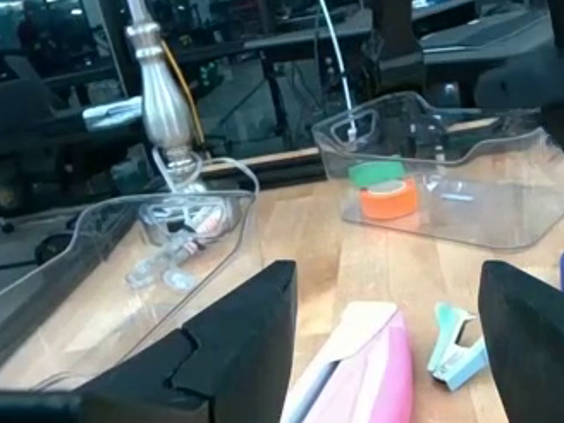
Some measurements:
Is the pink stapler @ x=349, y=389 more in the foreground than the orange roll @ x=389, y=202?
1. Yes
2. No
1. Yes

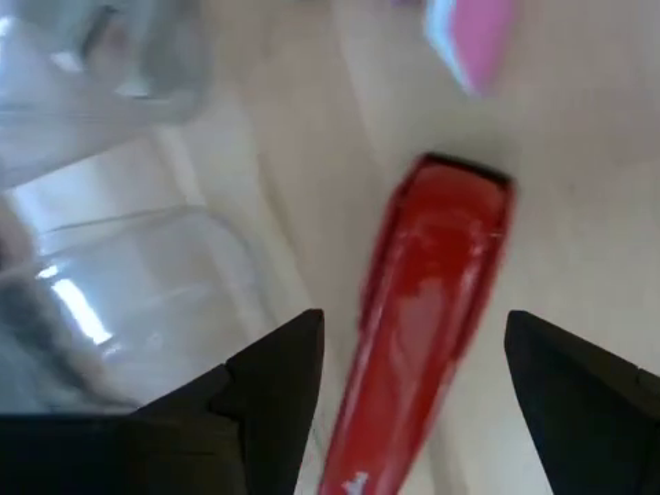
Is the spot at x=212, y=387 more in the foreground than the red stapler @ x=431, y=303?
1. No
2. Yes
2. Yes

